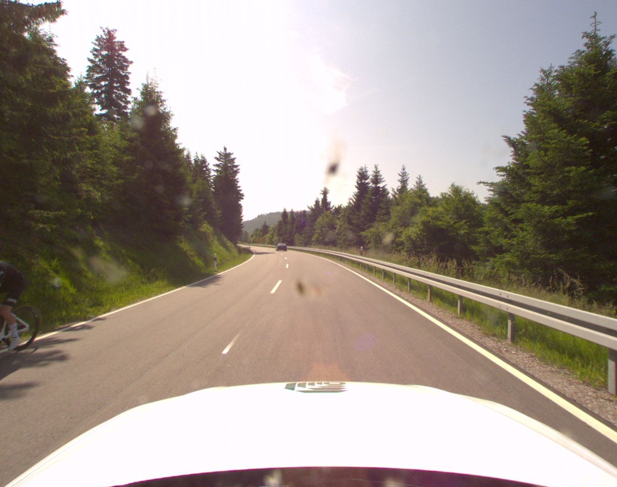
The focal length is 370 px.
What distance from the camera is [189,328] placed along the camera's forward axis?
22.5 ft

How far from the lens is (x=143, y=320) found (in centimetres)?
786

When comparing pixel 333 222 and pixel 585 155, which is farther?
pixel 333 222

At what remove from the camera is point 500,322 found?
629 centimetres

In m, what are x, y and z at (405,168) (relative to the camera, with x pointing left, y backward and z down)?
(-13.17, -50.63, -10.08)

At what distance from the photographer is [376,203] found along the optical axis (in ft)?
163

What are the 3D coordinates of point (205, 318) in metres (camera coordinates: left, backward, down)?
(2.18, -7.83, 1.56)

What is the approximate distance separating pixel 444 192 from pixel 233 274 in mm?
19119

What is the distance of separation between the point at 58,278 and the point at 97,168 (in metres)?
9.64

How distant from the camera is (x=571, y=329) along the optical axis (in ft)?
14.2

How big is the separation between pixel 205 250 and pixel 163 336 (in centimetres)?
2618

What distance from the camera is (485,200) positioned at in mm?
16868

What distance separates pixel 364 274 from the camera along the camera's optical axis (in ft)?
58.9

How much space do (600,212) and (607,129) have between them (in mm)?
2498

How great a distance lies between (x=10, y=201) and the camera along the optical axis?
12.4 meters

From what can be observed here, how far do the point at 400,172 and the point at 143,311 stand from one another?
1819 inches

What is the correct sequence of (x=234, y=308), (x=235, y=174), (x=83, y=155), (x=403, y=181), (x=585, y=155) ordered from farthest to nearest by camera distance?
(x=235, y=174)
(x=403, y=181)
(x=83, y=155)
(x=585, y=155)
(x=234, y=308)

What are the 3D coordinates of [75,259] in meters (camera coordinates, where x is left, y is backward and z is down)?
(8.19, -13.11, 0.57)

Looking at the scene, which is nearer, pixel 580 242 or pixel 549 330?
pixel 549 330

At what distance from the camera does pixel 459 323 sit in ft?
23.2

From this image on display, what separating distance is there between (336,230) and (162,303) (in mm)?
58620

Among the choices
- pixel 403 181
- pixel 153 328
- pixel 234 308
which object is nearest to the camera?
pixel 153 328

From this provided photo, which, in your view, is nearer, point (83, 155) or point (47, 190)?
point (47, 190)
